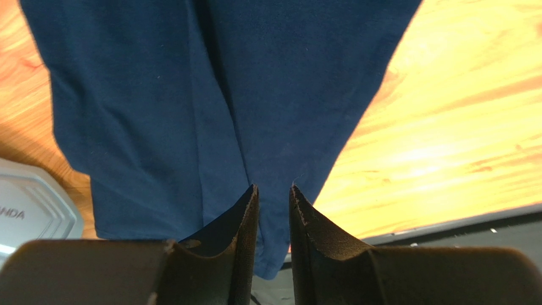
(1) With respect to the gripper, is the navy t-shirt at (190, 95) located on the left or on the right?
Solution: left
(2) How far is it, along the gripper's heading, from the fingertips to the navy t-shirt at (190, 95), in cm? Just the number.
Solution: 6.4
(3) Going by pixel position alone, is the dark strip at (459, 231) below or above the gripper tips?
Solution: below
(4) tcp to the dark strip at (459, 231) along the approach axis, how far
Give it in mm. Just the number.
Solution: 32
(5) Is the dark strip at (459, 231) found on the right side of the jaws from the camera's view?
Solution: yes
